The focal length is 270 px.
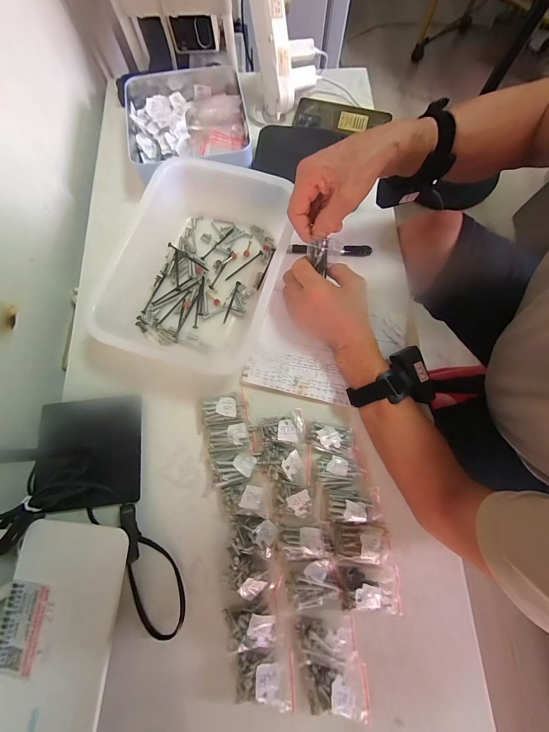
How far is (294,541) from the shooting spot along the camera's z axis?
305 mm

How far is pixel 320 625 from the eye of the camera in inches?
11.42

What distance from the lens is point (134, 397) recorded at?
1.198 feet

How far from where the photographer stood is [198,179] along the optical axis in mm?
390

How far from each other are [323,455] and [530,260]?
0.393 m

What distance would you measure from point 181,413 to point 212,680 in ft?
0.924

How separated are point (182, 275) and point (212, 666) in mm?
473

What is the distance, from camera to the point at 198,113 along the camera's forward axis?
46.0 cm

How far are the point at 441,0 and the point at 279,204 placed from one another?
1.439m

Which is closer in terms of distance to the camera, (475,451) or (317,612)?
(317,612)

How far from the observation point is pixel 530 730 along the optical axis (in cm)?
66.7

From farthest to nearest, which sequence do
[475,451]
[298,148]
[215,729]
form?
[298,148], [475,451], [215,729]

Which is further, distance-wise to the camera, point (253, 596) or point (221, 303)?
point (221, 303)

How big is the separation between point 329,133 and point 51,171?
450mm

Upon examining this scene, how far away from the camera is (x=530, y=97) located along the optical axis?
273mm

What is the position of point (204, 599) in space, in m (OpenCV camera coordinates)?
(-0.077, 0.257, 0.296)

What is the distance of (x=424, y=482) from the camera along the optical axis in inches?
10.50

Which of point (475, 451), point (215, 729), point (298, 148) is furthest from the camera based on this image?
point (298, 148)

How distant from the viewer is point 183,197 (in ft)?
1.348

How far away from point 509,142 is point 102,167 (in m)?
0.593

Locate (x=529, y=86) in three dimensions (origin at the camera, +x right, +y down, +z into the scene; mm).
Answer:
(259, -284, 274)

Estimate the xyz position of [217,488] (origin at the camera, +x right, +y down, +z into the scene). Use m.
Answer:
(-0.067, 0.146, 0.320)
